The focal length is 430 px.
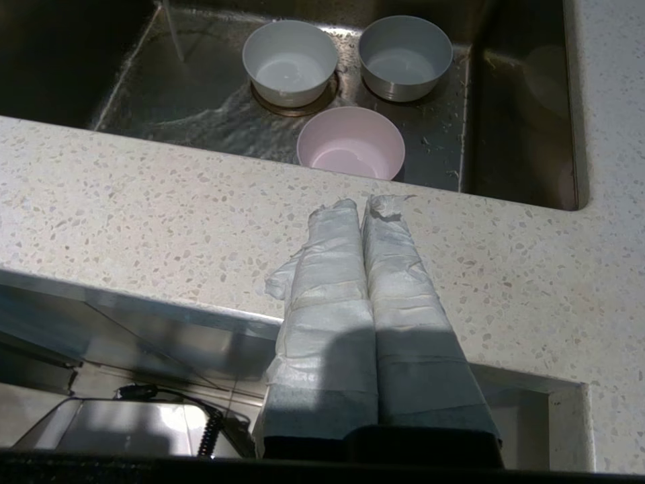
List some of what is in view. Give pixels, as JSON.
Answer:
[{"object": "pink bowl", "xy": [351, 142]}, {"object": "sink", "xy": [517, 122]}]

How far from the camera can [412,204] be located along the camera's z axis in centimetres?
25.3

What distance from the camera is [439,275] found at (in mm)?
233

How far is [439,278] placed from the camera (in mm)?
233

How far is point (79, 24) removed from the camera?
0.528m
